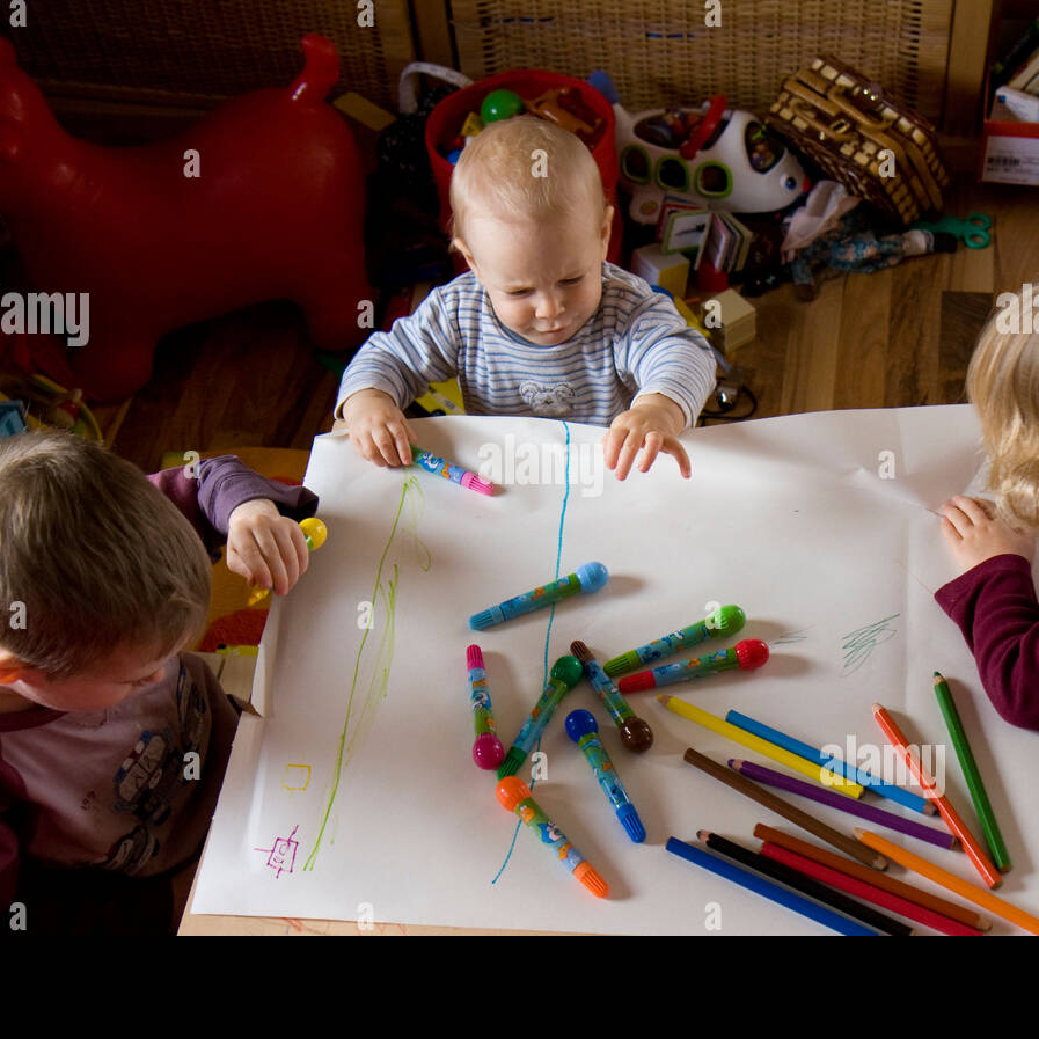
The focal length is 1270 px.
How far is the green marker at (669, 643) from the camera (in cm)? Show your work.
Edge pixels: (609, 677), (744, 612)
Real size across the view ≈ 11.5 cm
Size in the image = √((744 − 609)² + (677 − 612)²) = 150 px
Distance from the camera = focal length × real size / size in the image = 1270 × 11.5 / 150 = 97.4 cm
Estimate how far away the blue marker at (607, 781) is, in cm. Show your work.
Edge pixels: (572, 710), (639, 844)
Real size across the view ≈ 10.7 cm
Size in the image = √((639 − 572)² + (844 − 710)²) = 150 px
Distance from the camera = focal length × real size / size in the image = 1270 × 10.7 / 150 = 90.6 cm
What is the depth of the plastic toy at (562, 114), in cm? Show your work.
Edge pixels: (528, 101), (600, 141)
Real size across the view ≈ 13.2 cm
Size in the image = √((600 − 528)² + (141 − 101)²) = 82 px
Distance from the camera = focal length × real size / size in the image = 1270 × 13.2 / 82 = 204.4 cm
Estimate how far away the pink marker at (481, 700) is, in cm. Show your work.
Edge pixels: (479, 646), (488, 771)
Real size across the view ≈ 9.2 cm
Size in the image = √((488 − 479)² + (771 − 646)²) = 125 px
Distance from the camera = focal length × real size / size in the image = 1270 × 9.2 / 125 = 93.5 cm
